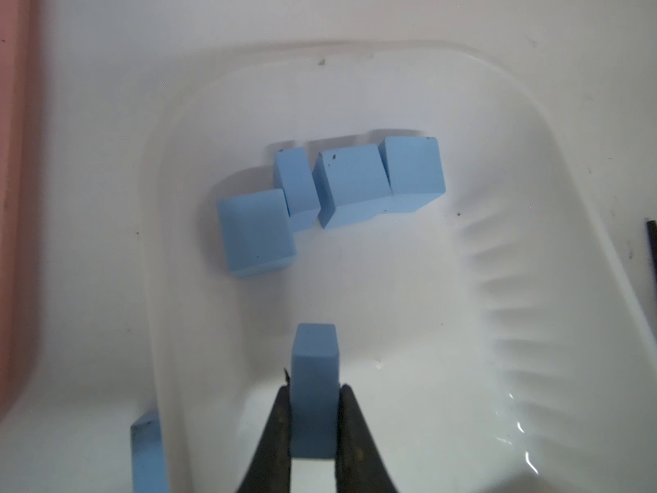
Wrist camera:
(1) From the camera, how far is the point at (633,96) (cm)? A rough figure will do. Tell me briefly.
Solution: From where the picture was taken, the point at (633,96) is about 24 centimetres away.
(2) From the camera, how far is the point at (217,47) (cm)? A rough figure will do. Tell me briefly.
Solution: From where the picture was taken, the point at (217,47) is about 16 centimetres away.
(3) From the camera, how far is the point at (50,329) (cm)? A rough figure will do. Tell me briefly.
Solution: From where the picture was taken, the point at (50,329) is about 12 centimetres away.
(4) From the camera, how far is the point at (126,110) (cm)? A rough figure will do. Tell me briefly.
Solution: From where the picture was taken, the point at (126,110) is about 14 centimetres away.
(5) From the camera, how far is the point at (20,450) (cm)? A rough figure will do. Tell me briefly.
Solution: From where the picture was taken, the point at (20,450) is about 11 centimetres away.
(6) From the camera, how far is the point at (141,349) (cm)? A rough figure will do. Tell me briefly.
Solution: From where the picture was taken, the point at (141,349) is about 13 centimetres away.
